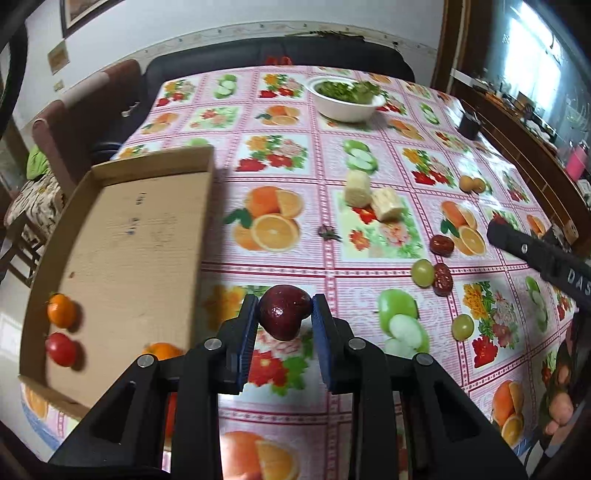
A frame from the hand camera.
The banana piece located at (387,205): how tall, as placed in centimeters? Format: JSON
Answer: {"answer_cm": 2.8}
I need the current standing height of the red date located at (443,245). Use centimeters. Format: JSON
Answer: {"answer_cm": 1.6}
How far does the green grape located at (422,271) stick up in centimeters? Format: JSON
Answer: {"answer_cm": 1.8}
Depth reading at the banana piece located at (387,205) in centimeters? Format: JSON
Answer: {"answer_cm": 21.1}
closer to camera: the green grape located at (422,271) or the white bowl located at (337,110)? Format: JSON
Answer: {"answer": "green grape"}
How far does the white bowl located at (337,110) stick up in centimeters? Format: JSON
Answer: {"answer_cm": 4.2}
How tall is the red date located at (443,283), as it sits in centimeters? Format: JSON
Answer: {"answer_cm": 1.8}
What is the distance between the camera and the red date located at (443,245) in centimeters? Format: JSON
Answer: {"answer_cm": 19.3}
